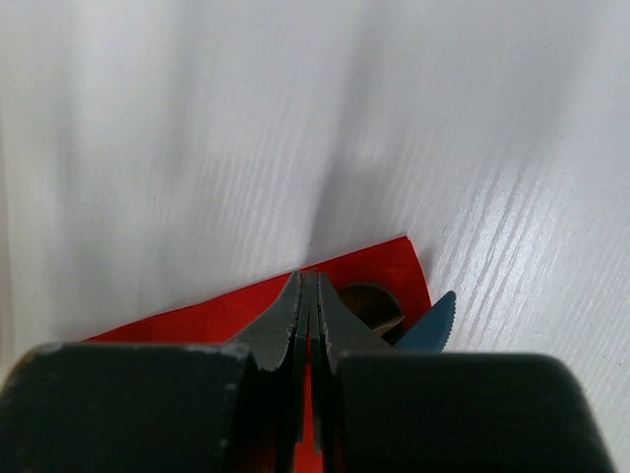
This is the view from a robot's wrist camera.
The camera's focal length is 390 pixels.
### Estimate depth: the brownish rounded utensil seen at (369, 301).
roughly 15 cm

### Estimate depth: the spot at pixel (56, 183).
roughly 18 cm

### Estimate depth: the spot at pixel (455, 80).
roughly 14 cm

### Estimate depth: the spot at pixel (123, 76).
roughly 16 cm

### Estimate depth: the spot at pixel (606, 356).
roughly 15 cm

### Estimate depth: the spot at pixel (551, 145).
roughly 13 cm

